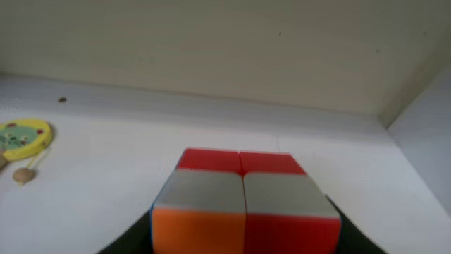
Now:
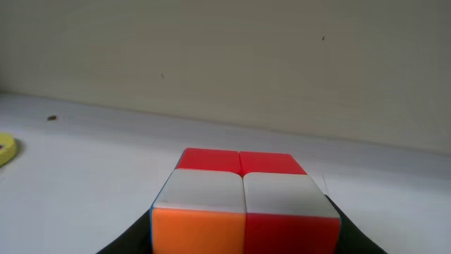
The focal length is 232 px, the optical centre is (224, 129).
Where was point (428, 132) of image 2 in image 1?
[354, 99]
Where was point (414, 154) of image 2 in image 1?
[344, 114]
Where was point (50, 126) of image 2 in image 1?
[65, 108]
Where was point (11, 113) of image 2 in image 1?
[25, 98]
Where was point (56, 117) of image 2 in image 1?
[66, 99]
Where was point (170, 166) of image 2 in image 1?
[174, 136]
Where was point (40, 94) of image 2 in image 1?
[42, 76]
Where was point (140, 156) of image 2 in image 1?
[149, 130]
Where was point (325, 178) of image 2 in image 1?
[282, 137]
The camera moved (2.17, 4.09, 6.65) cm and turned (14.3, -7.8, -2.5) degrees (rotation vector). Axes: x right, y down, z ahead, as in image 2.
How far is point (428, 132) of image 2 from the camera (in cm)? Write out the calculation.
Same point in image 1: (354, 99)
Lens distortion: small
Without the rotation = (354, 99) rotated by (-14.3, 7.8, 2.5) degrees = (400, 164)
Shift in y = 164 − 132 = 32 px
Pixels from centre = 164 − 129 = 35 px
Depth = (focal length × move down − pixels from centre × move ahead) ÷ shift = (232 × 4.09 − 35 × 6.65) ÷ 32 = (948.88 − 232.75) ÷ 32 = 716.13 ÷ 32 = 22.4 cm
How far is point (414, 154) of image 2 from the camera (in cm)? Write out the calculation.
Same point in image 1: (344, 114)
Lens distortion: small
Without the rotation = (344, 114) rotated by (-14.3, 7.8, 2.5) degrees = (390, 180)
Shift in y = 180 − 154 = 26 px
Pixels from centre = 180 − 129 = 51 px
Depth = (focal length × move down − pixels from centre × move ahead) ÷ shift = (232 × 4.09 − 51 × 6.65) ÷ 26 = (948.88 − 339.15) ÷ 26 = 609.73 ÷ 26 = 23.5 cm
